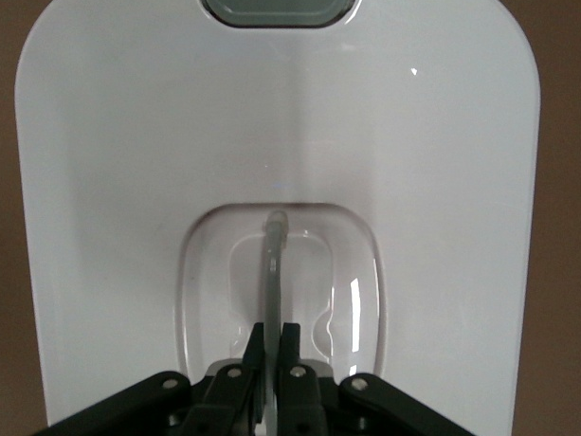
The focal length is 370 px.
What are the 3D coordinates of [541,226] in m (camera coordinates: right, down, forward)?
(0.127, 0.004, 0.182)

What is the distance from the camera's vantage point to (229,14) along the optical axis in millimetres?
165

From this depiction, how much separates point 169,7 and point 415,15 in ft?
0.362

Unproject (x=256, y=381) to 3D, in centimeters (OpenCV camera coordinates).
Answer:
(-1.1, 5.4, 12.2)

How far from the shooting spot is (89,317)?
185 millimetres

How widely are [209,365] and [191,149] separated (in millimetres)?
109

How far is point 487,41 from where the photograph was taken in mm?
164

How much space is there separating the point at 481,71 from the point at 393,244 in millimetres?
89

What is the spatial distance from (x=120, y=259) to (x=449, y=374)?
17.6 cm

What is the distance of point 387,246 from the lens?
18.1 cm

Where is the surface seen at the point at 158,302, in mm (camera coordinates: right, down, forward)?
(-66, 42, 184)

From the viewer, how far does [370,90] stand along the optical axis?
17.1 cm

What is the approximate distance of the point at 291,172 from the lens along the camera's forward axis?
18.0cm

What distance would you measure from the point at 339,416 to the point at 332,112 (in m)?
0.128

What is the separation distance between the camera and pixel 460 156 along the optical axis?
0.168m

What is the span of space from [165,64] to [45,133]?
63 millimetres

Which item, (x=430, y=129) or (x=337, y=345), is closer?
(x=430, y=129)

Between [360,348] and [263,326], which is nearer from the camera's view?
[263,326]

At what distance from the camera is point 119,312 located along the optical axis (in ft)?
0.604

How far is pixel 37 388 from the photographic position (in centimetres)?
20.3
